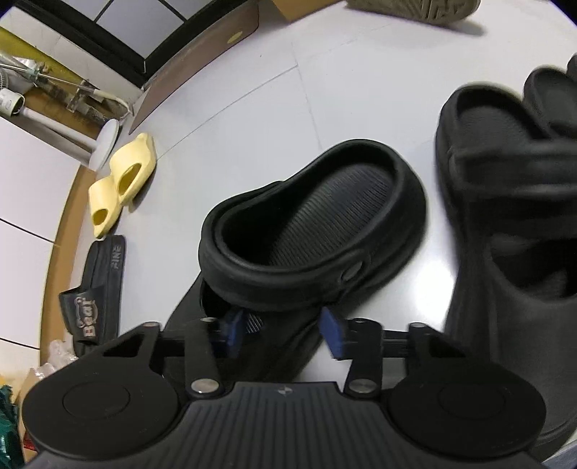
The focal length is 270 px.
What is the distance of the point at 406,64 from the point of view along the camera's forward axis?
249 millimetres

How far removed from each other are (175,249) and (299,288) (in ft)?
0.910

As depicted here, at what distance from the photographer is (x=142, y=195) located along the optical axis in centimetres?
47.4

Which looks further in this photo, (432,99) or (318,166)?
(432,99)

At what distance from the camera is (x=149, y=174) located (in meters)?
0.462

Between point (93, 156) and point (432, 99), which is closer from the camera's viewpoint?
point (432, 99)

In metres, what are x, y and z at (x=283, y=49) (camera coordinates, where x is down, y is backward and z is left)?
(-0.357, -0.399, 0.008)

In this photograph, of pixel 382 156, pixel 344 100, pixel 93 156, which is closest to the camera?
pixel 382 156

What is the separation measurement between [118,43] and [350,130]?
3.763 feet

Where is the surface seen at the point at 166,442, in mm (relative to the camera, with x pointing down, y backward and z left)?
(38, -37, 23)

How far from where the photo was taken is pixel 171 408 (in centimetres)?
4.7

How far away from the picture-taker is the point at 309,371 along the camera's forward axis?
7.70 inches

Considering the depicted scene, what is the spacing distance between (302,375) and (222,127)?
14.50 inches

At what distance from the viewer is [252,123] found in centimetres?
35.1

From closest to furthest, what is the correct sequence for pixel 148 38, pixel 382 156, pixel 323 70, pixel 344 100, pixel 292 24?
pixel 382 156, pixel 344 100, pixel 323 70, pixel 292 24, pixel 148 38

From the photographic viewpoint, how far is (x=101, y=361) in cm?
5.8

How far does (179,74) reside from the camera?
0.699m

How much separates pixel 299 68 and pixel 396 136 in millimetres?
222

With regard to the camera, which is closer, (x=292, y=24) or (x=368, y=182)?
(x=368, y=182)

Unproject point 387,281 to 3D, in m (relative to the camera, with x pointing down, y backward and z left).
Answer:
(0.028, -0.194, -0.075)

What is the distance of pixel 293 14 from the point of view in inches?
16.43

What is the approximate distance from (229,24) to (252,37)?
316mm

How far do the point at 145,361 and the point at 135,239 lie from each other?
0.434 m
